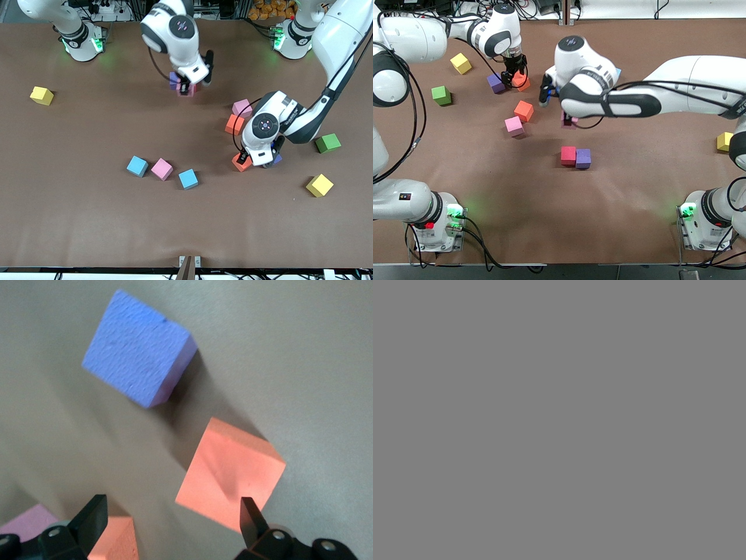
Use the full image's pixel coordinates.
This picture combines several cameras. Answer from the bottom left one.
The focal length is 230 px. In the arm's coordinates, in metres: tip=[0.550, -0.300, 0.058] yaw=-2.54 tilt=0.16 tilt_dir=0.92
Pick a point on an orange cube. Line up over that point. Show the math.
Orange cube: at (230, 472)
Going straight down, the gripper lands at: (175, 504)
Error right in the picture ≈ 0.040 m
Error up in the picture ≈ 0.026 m
Picture right, in the arm's axes = (cos(yaw), sin(yaw)) = (cos(-2.54), sin(-2.54)) = (-0.824, -0.566)
Picture up, in the arm's axes = (-sin(yaw), cos(yaw)) = (0.566, -0.824)
Move = error right × picture right + error up × picture up = 0.040 × (-0.824, -0.566) + 0.026 × (0.566, -0.824) = (-0.018, -0.044) m
Goal = tip + move = (0.550, -0.300) + (-0.018, -0.044) = (0.532, -0.344) m
Distance to move = √((-0.018)² + (-0.044)²) = 0.048 m
Lined up before moving (within 0.02 m)? 0.048 ≥ 0.02, so no
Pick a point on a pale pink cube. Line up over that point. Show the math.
Pale pink cube: at (32, 519)
Going straight down, the gripper lands at: (175, 504)
Error right in the picture ≈ -0.169 m
Error up in the picture ≈ -0.050 m
Picture right, in the arm's axes = (cos(yaw), sin(yaw)) = (cos(-2.54), sin(-2.54)) = (-0.824, -0.566)
Picture up, in the arm's axes = (-sin(yaw), cos(yaw)) = (0.566, -0.824)
Move = error right × picture right + error up × picture up = -0.169 × (-0.824, -0.566) + (-0.050) × (0.566, -0.824) = (0.111, 0.137) m
Goal = tip + move = (0.550, -0.300) + (0.111, 0.137) = (0.661, -0.163) m
Distance to move = √(0.111² + 0.137²) = 0.176 m
Lined up before moving (within 0.02 m)? 0.176 ≥ 0.02, so no
